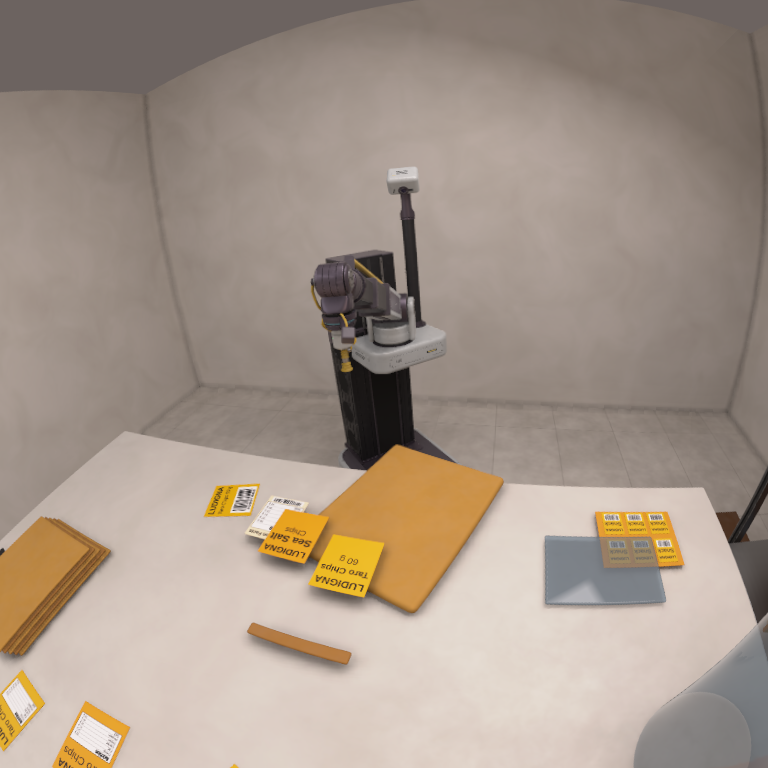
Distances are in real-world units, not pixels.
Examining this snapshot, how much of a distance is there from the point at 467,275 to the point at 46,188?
293.3 cm

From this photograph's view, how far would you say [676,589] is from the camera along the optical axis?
0.570 metres

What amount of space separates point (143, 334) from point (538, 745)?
11.141ft

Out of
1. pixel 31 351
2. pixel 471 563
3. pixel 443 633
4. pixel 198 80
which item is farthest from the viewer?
pixel 198 80

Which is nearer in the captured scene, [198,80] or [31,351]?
[31,351]

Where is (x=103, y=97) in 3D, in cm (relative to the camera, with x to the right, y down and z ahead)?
(-215.6, -220.2, 188.5)

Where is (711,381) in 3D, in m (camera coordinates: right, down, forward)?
(2.373, -0.018, 2.150)

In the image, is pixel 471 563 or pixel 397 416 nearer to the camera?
pixel 471 563

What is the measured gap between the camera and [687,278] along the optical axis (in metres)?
1.931

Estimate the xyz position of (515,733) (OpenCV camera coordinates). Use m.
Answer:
(0.204, 0.543, 0.414)

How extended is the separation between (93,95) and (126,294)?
1667 millimetres

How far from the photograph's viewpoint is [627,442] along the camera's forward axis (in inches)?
83.90

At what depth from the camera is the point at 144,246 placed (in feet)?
8.774

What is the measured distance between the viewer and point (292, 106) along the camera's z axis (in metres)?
2.122

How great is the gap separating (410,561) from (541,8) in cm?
281.8

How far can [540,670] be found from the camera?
1.666ft

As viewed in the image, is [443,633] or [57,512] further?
[57,512]

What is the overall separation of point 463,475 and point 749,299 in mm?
2573

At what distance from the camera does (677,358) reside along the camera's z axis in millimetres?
2177

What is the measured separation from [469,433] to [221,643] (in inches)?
80.50

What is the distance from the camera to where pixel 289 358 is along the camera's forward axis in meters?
3.057

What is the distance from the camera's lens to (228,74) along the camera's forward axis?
81.70 inches

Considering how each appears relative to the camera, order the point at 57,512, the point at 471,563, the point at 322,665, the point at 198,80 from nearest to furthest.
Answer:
1. the point at 322,665
2. the point at 471,563
3. the point at 57,512
4. the point at 198,80
